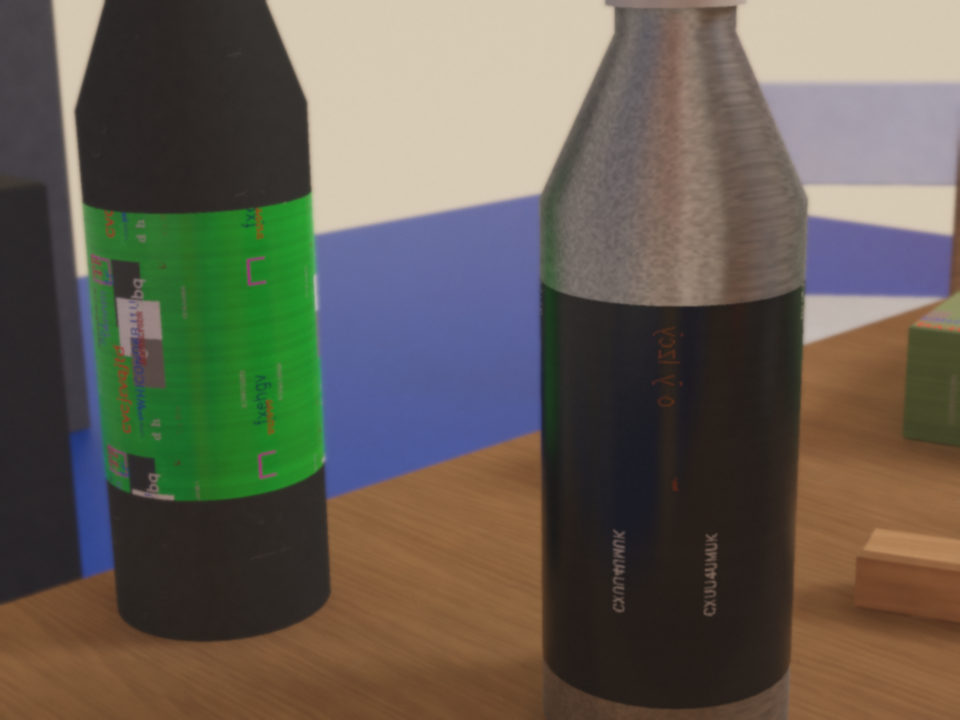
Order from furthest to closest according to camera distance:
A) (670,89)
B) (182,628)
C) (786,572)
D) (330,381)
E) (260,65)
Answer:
(330,381)
(182,628)
(260,65)
(786,572)
(670,89)

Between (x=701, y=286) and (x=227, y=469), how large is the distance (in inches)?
5.72

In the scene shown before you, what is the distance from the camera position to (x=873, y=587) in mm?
420

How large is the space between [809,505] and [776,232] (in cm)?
20.0

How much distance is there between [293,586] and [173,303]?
8.6cm

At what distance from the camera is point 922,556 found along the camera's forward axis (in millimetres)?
415

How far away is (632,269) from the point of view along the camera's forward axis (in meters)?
0.318

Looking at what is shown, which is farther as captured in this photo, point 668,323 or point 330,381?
point 330,381

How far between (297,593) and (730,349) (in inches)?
6.15

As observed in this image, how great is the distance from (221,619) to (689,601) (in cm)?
13.8

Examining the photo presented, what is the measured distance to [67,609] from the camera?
1.424 feet

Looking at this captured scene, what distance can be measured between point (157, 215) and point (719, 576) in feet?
0.531

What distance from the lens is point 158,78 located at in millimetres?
376

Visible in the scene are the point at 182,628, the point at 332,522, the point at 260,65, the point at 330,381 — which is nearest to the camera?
the point at 260,65

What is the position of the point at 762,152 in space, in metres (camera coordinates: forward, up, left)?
(0.321, 0.043, -0.058)

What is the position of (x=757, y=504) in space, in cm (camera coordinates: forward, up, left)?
(33.4, -3.1, -6.0)

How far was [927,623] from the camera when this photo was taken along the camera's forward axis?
416 millimetres

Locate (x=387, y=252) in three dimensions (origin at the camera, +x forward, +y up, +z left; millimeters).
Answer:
(5594, 387, 333)

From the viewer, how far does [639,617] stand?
13.29 inches

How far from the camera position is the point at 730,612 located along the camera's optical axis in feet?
1.108

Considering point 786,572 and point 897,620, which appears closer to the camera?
point 786,572

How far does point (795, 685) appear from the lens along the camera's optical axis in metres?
0.383
